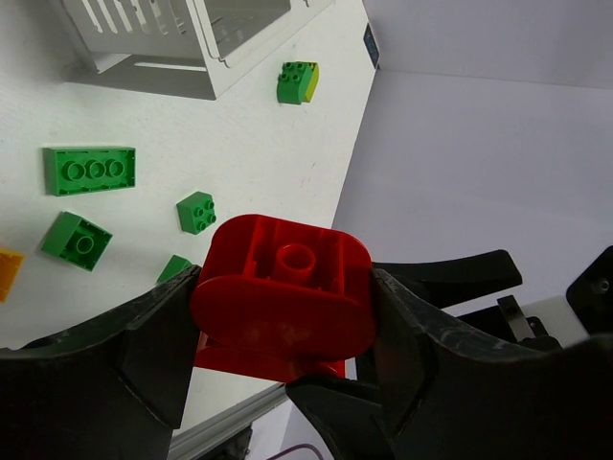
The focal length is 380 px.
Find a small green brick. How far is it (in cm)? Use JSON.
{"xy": [196, 210], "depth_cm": 36.8}
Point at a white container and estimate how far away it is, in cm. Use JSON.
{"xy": [190, 48], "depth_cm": 18.1}
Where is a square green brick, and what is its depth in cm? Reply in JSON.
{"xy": [173, 264], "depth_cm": 38.0}
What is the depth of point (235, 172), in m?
0.441
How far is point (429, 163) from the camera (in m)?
0.773
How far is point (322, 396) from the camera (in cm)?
13.4
